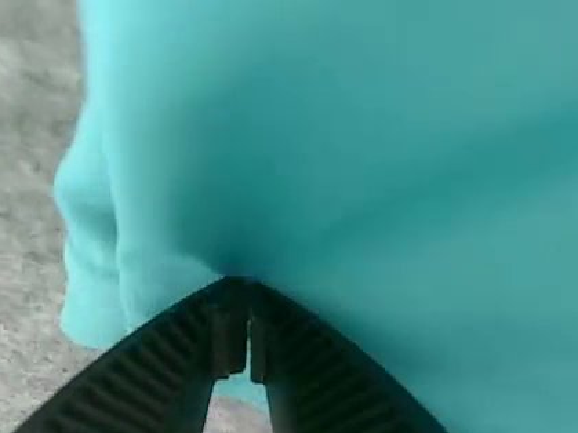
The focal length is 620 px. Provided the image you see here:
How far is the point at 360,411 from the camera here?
9.6 centimetres

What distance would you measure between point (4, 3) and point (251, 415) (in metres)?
0.127

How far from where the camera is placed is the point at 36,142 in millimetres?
130

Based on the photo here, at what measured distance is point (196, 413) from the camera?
0.350ft

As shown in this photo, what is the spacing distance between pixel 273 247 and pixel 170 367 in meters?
0.034

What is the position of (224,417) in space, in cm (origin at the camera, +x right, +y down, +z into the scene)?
(-1.9, 5.9, 18.7)

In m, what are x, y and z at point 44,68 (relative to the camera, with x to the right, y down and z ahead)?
(-0.047, -0.028, 0.118)

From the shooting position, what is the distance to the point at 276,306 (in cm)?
12.4

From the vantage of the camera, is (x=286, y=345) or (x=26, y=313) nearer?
(x=286, y=345)

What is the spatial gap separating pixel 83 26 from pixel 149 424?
68 millimetres

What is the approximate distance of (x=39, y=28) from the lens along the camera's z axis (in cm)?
11.3

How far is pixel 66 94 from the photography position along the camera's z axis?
121 millimetres

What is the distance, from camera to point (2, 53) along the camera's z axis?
4.64 inches

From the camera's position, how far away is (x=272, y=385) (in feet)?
0.365

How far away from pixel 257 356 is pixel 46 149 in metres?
0.062

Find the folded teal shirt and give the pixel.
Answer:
(413,115)

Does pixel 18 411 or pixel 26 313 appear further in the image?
pixel 18 411

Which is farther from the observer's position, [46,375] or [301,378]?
[46,375]
